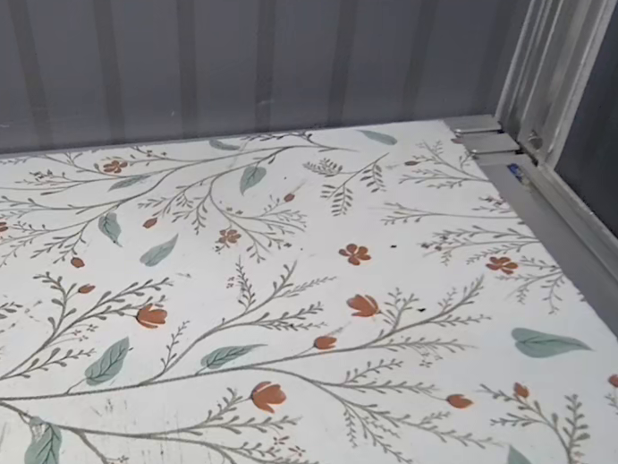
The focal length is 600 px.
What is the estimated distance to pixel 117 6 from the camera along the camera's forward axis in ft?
1.369

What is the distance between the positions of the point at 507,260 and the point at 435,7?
203 mm

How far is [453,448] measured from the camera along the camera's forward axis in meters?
0.249

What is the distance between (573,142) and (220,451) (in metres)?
0.367

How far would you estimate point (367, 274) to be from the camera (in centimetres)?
33.1

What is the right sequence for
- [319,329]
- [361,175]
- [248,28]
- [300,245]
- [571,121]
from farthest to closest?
[571,121], [248,28], [361,175], [300,245], [319,329]

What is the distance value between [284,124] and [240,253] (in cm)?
17.9

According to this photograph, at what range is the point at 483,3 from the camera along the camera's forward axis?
1.577 feet

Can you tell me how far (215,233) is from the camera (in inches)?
13.82

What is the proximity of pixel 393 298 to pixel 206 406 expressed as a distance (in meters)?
0.113

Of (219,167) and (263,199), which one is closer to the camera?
(263,199)

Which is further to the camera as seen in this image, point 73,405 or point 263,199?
point 263,199

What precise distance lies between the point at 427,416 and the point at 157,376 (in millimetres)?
117

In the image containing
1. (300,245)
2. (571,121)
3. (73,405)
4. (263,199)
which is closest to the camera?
(73,405)

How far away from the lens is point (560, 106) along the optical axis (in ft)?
1.637

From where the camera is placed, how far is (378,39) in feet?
1.564

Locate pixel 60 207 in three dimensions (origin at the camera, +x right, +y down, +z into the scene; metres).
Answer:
(-0.156, -0.015, 0.360)

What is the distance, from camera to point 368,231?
0.360 m

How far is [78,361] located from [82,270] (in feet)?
0.215

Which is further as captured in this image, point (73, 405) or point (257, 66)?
point (257, 66)

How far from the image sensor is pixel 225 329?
0.290 meters

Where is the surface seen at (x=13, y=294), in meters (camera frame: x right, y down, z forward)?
(-0.157, 0.030, 0.297)

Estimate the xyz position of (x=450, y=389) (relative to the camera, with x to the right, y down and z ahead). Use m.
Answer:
(0.058, 0.065, 0.273)
